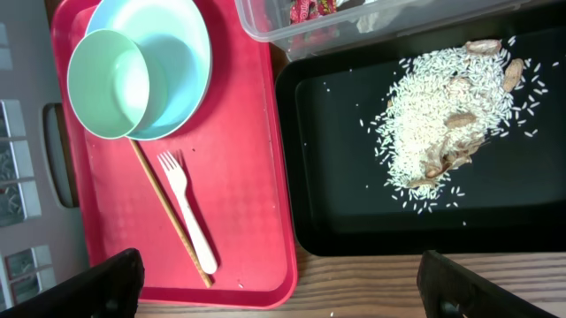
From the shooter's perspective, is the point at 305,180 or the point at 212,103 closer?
the point at 305,180

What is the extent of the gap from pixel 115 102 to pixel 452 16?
0.38 meters

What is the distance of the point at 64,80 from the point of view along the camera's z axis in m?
0.38

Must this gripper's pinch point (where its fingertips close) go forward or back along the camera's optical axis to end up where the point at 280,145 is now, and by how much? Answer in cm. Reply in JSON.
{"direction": "forward", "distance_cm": 18.7}

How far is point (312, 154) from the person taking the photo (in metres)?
0.30

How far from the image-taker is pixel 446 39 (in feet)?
0.79

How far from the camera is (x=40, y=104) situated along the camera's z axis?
37.6 centimetres

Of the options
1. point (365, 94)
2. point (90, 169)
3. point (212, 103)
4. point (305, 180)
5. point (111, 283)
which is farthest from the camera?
point (90, 169)

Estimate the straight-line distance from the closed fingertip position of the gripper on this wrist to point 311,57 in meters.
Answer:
0.21

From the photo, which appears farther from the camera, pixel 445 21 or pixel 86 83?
pixel 86 83

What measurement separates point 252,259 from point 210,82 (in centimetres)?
21.2

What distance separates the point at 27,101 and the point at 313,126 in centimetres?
36.6

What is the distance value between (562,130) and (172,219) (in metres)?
0.40

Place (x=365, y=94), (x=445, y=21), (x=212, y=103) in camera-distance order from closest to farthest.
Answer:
(x=445, y=21)
(x=365, y=94)
(x=212, y=103)

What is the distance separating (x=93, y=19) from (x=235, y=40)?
184mm

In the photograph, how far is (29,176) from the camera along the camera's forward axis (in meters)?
0.36

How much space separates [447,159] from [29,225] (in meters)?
0.48

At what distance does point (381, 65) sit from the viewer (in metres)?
0.28

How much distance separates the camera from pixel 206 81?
0.31m

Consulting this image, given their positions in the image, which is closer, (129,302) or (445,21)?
(129,302)

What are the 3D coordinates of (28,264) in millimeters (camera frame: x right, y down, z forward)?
(-308, 130, 348)

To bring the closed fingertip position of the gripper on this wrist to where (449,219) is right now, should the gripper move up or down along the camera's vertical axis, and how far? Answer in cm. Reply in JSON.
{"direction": "down", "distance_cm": 2.3}

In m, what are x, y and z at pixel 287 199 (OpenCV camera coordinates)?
(0.008, 0.041, 0.286)

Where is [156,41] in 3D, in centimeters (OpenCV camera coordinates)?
(-14.9, -14.1, 34.3)

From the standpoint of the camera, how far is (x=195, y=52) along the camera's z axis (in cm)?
32.6

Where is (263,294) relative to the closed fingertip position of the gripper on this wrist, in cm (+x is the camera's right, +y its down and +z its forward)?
(-1.9, 12.4, 23.8)

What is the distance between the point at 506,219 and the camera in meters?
0.26
